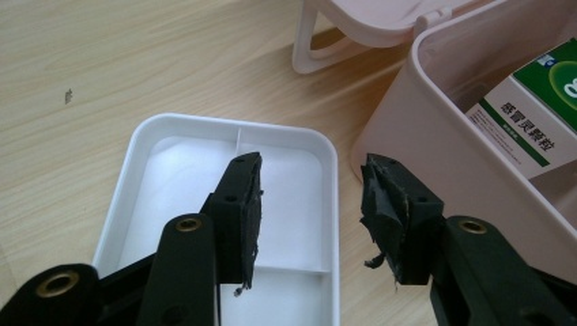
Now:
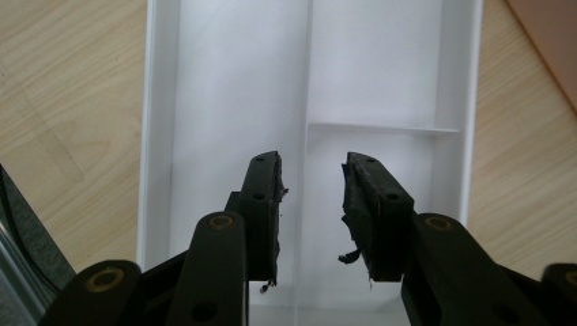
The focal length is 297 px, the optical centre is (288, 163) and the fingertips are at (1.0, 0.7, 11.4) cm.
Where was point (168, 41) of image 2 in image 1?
[129, 198]
